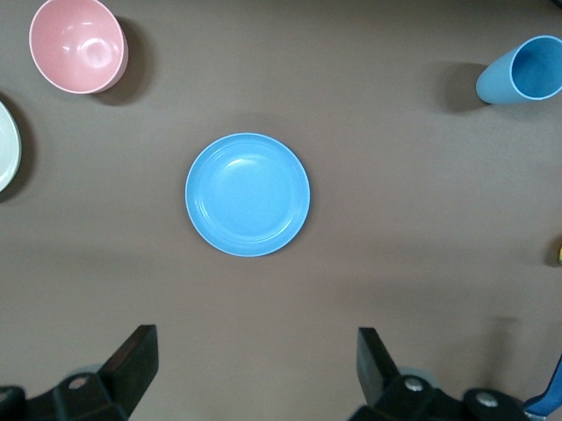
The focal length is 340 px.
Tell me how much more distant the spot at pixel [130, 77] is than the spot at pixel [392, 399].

439 millimeters

